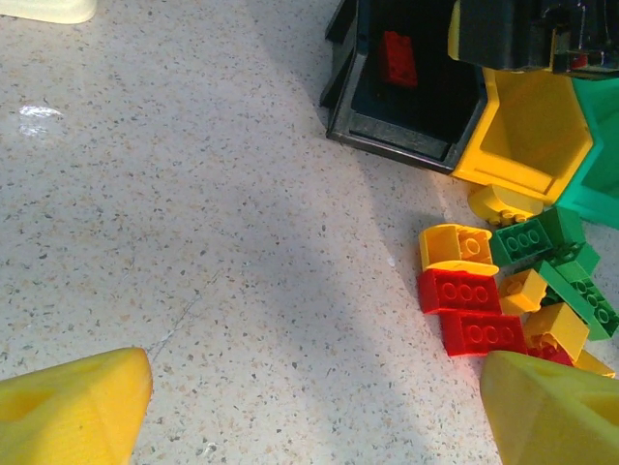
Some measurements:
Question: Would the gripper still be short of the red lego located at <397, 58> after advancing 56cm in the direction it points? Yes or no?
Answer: no

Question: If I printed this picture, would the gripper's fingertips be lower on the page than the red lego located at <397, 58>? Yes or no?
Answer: Yes.

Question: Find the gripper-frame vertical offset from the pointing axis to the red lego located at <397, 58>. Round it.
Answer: Estimate: 6cm up.

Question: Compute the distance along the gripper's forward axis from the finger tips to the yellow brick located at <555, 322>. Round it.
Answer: About 18cm, forward only.

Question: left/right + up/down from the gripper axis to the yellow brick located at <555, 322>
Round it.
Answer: Move the gripper 20cm right and 13cm down.

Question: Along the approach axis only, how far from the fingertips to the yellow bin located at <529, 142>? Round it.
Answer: That'd be 34cm.

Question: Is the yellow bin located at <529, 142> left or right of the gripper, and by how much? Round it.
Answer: Estimate: 23cm right.

